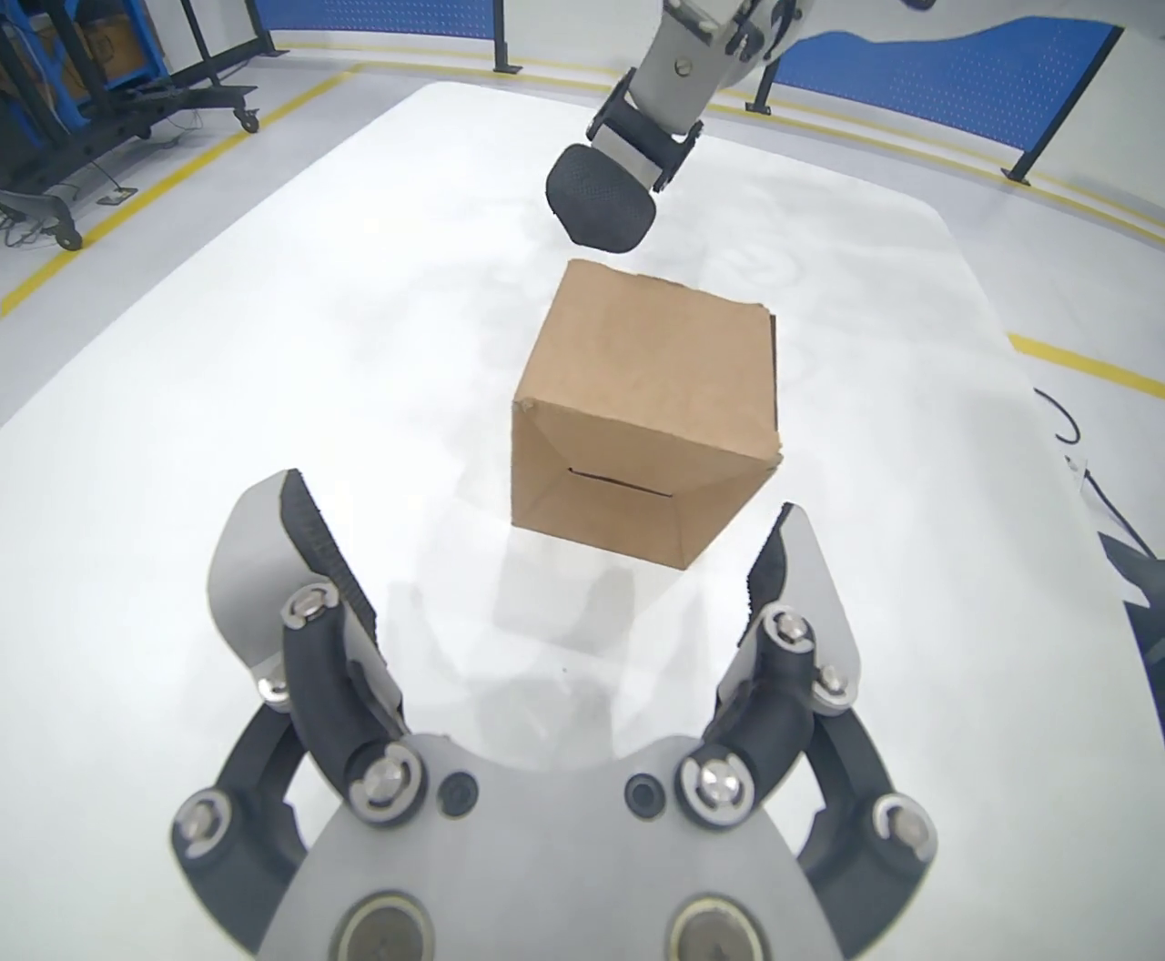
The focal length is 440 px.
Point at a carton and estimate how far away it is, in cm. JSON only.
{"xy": [643, 415], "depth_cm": 13.0}
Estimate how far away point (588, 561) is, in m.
0.189
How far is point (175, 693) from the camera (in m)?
0.144
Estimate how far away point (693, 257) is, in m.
0.331
